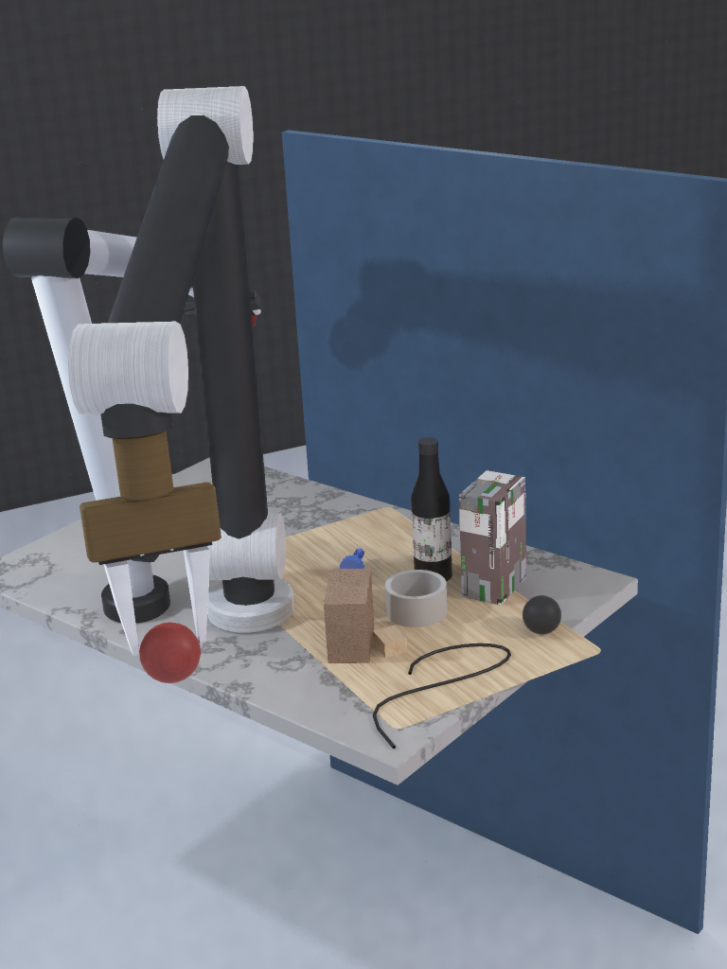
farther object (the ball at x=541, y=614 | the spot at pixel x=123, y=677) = spot at pixel x=123, y=677
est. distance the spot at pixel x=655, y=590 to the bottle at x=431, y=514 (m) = 0.55
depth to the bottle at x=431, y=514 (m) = 2.22
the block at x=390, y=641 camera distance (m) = 2.07
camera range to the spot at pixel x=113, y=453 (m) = 2.08
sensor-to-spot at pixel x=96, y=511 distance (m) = 1.60
